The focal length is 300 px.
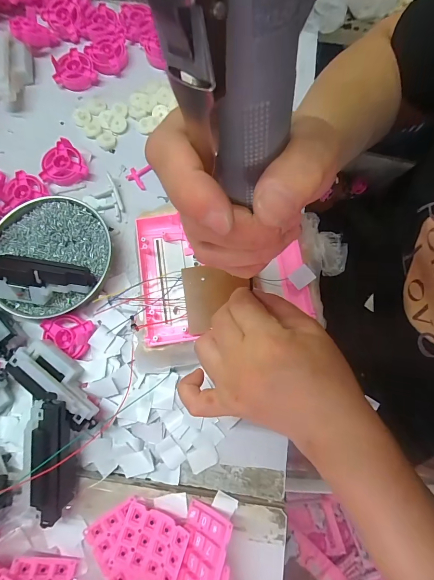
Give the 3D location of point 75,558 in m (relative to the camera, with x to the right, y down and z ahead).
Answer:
(-0.127, 0.240, 0.266)

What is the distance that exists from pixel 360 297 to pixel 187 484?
289mm

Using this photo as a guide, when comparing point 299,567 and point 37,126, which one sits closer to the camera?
point 37,126

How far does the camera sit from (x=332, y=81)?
277 mm

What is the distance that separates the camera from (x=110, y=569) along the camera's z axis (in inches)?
10.09

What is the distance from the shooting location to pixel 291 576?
0.732 m

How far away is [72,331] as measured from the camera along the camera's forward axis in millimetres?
311

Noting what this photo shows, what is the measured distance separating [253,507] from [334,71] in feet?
1.326

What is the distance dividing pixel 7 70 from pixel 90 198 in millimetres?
192

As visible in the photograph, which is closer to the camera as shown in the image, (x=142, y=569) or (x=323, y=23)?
(x=142, y=569)

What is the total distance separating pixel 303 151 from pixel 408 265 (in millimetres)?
204

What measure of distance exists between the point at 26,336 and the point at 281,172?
12.70 inches

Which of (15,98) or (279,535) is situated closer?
(279,535)

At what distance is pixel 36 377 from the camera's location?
269 millimetres

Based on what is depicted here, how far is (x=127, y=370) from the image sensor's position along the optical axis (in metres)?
0.313

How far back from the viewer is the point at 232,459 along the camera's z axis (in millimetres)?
302

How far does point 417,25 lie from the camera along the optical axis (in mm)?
246

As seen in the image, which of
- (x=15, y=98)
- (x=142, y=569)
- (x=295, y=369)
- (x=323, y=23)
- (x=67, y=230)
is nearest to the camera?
(x=295, y=369)

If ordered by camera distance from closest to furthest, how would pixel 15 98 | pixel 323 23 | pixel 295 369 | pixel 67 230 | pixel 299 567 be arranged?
pixel 295 369
pixel 67 230
pixel 15 98
pixel 323 23
pixel 299 567

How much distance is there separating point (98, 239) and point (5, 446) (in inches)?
8.99

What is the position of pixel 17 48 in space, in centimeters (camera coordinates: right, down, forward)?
(-25.9, -31.2, 38.5)

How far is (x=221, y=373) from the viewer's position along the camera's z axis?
0.207 meters

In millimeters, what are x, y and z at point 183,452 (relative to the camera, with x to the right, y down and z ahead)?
(-34, 162, 300)
